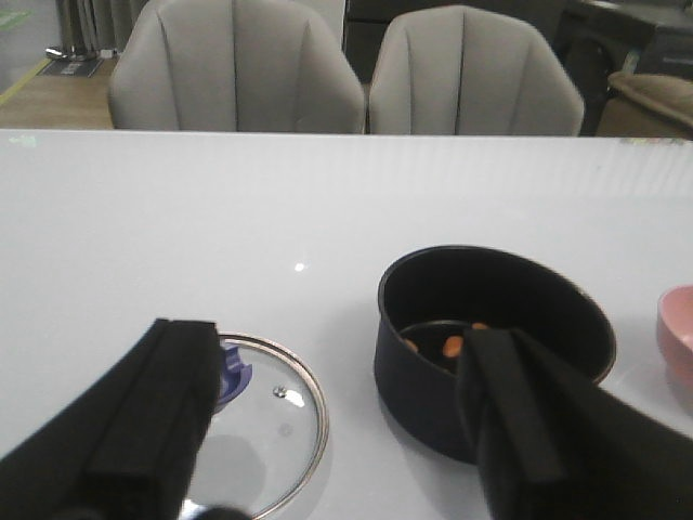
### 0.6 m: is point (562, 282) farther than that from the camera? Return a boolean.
false

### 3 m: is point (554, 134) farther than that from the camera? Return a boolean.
false

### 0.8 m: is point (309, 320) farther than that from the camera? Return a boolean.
false

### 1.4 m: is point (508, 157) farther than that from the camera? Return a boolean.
false

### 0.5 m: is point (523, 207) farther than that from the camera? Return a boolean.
true

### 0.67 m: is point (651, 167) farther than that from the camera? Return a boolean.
true

